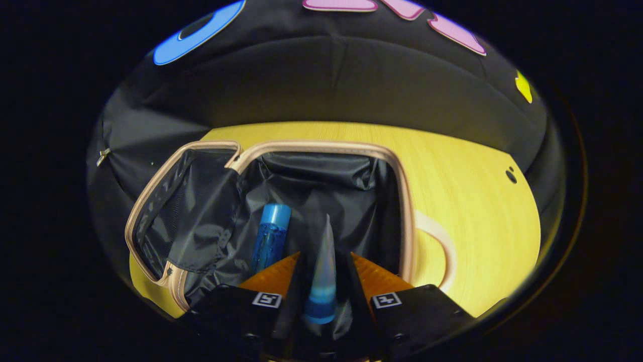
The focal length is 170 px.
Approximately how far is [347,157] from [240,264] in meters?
0.219

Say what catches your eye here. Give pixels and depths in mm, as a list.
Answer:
- bottle (271,236): 175 mm
- table (452,171): 269 mm
- pale tube (324,281): 107 mm

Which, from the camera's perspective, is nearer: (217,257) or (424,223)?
(217,257)

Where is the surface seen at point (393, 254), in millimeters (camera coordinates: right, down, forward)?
(69, 77, 133)

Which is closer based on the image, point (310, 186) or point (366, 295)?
point (366, 295)

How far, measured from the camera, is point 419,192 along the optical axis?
0.241 m

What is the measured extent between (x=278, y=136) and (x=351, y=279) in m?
0.364

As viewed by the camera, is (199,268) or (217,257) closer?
(199,268)

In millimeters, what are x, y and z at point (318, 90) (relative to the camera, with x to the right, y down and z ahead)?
(-9, -228, 286)

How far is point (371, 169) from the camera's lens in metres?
0.209

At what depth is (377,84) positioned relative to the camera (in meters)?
0.251

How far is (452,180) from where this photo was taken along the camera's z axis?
253 mm

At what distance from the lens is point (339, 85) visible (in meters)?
0.267

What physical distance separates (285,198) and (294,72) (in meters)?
0.277

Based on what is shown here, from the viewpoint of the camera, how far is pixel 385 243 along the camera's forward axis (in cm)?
15.7

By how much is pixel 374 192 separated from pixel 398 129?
26.2 centimetres

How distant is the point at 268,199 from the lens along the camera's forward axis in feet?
0.768

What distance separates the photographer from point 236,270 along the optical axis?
6.38 inches
